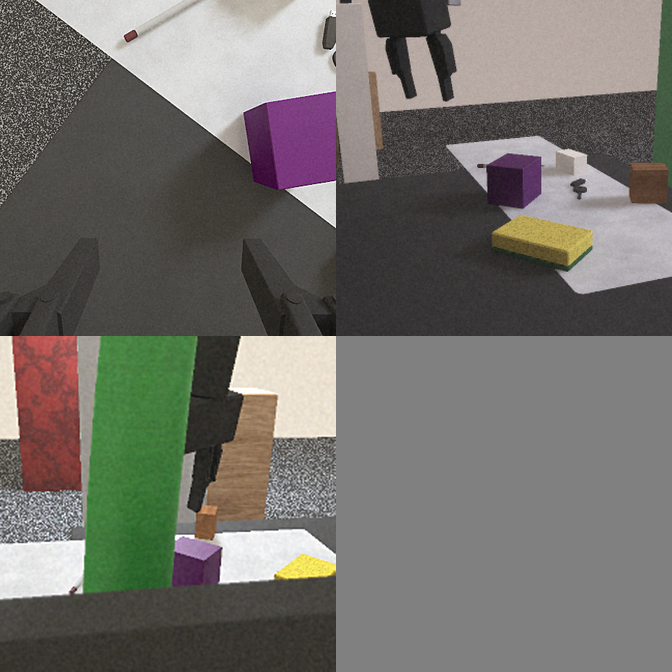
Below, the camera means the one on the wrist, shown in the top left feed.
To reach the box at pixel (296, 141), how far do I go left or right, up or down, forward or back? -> 10.6cm to the right, 3.7cm up, 11.2cm forward.
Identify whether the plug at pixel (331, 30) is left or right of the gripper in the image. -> Right.
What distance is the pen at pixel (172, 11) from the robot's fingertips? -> 24.7cm.
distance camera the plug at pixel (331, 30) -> 29.0cm.
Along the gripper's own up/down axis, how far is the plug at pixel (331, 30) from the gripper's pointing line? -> 14.0cm up.
